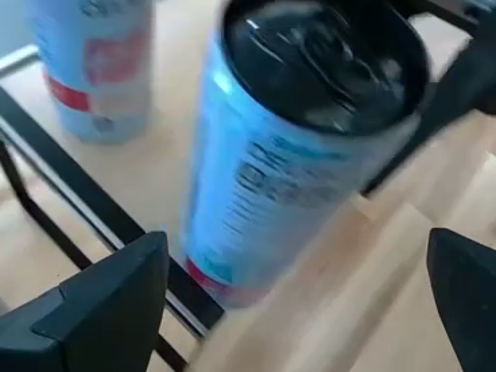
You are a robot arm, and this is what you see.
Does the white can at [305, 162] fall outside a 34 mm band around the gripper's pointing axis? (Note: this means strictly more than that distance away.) No.
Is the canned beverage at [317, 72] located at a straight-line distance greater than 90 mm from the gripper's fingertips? No.
